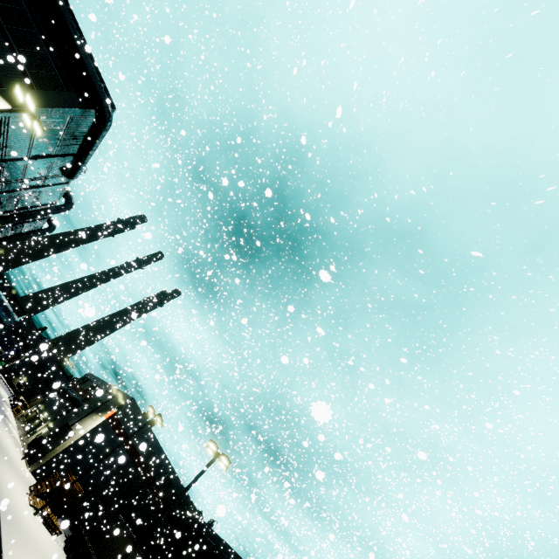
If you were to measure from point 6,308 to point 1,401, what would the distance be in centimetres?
5225

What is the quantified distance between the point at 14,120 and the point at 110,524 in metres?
35.4

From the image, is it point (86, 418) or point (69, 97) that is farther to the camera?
point (86, 418)

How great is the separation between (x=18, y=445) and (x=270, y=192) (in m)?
44.4

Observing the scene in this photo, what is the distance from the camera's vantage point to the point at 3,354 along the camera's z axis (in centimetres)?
7150

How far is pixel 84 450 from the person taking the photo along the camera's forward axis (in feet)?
105

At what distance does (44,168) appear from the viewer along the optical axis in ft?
82.4

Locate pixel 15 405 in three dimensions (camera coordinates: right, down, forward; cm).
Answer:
(-4257, 2033, 4503)

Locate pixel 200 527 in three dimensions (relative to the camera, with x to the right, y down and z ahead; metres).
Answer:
(-11.32, 35.59, 40.03)

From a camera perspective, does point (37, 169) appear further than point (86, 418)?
No

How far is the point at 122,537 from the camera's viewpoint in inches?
1014

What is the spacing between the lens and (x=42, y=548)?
696 inches

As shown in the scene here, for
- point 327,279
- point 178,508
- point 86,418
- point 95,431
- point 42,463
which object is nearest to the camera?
point 327,279

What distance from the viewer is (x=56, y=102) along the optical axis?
16828 mm

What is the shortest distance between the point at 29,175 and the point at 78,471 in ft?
103

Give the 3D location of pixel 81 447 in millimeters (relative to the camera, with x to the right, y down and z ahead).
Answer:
(-22451, 19081, 31719)

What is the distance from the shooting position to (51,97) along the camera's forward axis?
54.8 ft

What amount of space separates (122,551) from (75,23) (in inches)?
1610

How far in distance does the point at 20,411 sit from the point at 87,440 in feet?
80.2

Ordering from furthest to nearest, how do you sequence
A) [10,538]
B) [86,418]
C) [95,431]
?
1. [86,418]
2. [95,431]
3. [10,538]

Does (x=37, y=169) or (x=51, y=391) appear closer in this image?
(x=37, y=169)

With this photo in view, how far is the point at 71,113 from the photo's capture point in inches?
703

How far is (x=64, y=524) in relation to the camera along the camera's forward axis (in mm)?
4117
